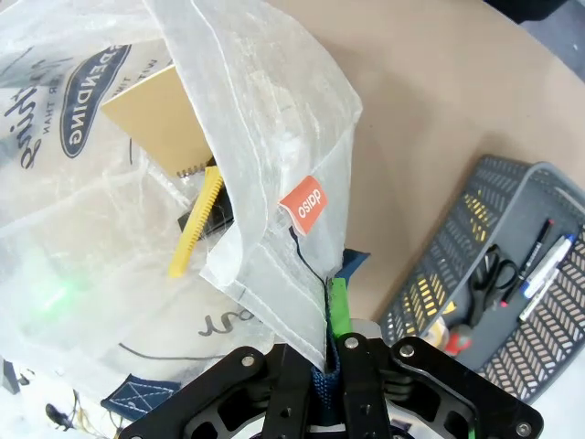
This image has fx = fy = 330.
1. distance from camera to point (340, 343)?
4.0 inches.
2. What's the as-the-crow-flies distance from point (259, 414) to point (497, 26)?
Just about 16.3 inches.
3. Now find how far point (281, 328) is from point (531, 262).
Around 15.0 inches.
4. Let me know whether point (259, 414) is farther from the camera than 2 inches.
yes
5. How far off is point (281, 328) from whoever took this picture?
The camera is 3.6 inches from point (281, 328).
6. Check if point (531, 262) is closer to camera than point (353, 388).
no
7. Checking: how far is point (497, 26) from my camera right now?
Roughly 10.6 inches from the viewpoint.
